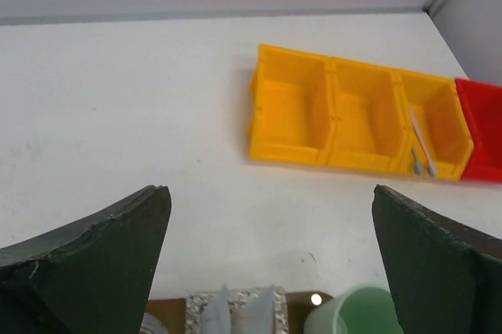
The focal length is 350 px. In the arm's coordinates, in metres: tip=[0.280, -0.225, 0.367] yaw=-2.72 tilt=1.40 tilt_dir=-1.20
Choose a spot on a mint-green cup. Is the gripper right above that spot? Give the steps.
Mint-green cup: at (354, 329)
Going straight down, the gripper lands at: (197, 297)
Error right in the image: about 0.189 m
Error up in the image: about -0.035 m
Image right, in the arm's axes = (cos(yaw), sin(yaw)) = (cos(-2.72), sin(-2.72)) = (-0.912, -0.409)
Image up, in the arm's axes = (-sin(yaw), cos(yaw)) = (0.409, -0.912)
Move = error right * image right + error up * image up = 0.189 * (-0.912, -0.409) + (-0.035) * (0.409, -0.912) = (-0.187, -0.045) m
New position = tip + move = (0.280, -0.225) + (-0.187, -0.045) = (0.093, -0.270) m
Distance to move = sqrt((-0.187)^2 + (-0.045)^2) = 0.192 m
Lined up (within 0.02 m)? 0.192 >= 0.02, so no
